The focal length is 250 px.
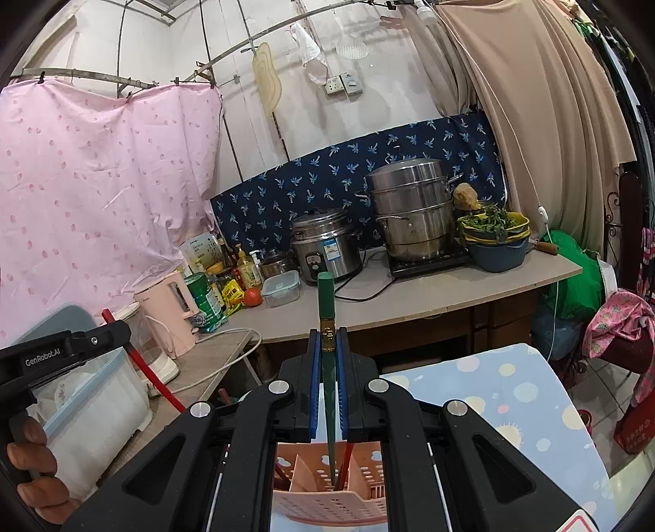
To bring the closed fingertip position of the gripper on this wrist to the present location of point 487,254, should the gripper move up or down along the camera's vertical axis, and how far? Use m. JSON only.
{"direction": "up", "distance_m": 0.098}

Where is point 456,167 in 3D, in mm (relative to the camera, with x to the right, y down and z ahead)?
(564, -477, 958)

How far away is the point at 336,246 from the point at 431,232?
0.344 m

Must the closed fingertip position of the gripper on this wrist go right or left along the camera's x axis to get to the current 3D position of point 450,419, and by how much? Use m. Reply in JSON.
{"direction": "right", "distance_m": 0.034}

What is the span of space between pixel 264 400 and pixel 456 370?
474 mm

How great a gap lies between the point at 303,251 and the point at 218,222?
640 millimetres

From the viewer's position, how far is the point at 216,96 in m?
1.038

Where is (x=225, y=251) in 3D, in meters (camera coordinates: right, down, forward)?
(-0.495, -0.113, 1.143)

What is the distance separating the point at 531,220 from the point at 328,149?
963mm

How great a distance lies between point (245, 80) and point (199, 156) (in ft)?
1.682

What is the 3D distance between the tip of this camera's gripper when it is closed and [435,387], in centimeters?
38.6

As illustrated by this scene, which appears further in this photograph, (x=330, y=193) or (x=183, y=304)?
(x=330, y=193)

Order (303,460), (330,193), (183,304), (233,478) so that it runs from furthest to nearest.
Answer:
(330,193)
(183,304)
(303,460)
(233,478)

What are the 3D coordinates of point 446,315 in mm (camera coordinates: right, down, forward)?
(364, 126, 728)

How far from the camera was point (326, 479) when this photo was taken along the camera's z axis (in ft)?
0.830

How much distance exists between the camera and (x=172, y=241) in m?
1.003

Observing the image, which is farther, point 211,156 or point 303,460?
point 211,156

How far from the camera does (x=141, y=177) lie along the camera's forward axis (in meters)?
0.799

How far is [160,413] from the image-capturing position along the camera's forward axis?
0.429 meters

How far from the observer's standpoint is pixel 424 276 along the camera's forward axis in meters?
0.798

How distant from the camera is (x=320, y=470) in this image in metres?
0.250

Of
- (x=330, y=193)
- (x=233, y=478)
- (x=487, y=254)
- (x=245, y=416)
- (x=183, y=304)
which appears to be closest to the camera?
(x=233, y=478)

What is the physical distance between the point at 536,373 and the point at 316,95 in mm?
1385

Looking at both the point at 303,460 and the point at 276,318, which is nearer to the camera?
the point at 303,460

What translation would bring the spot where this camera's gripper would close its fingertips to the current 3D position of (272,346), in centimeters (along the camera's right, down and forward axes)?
(-20.9, 22.6, 76.1)

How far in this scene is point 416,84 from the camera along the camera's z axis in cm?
95.5

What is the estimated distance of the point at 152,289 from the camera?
63.2 centimetres
